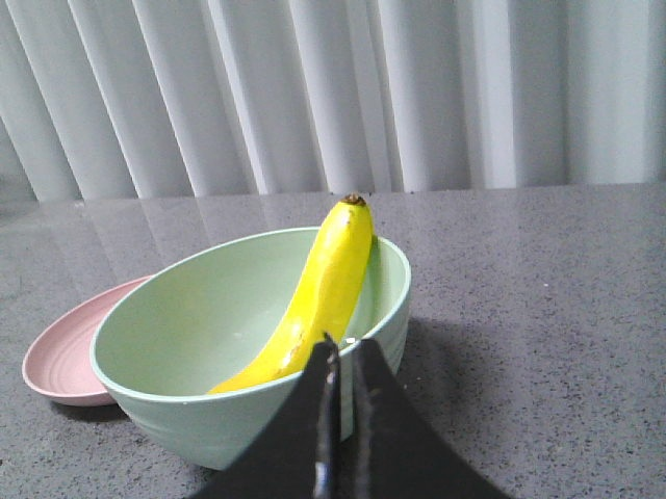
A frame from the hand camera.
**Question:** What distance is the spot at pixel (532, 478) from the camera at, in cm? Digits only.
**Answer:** 27.5

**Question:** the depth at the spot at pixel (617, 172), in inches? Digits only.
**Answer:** 25.0

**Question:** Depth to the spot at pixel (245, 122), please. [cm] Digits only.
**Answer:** 83.6

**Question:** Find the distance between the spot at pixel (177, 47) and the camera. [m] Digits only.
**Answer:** 0.825

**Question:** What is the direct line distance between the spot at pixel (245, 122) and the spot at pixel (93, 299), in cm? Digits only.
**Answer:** 41.0

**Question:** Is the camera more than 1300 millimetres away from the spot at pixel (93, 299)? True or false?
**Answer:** False

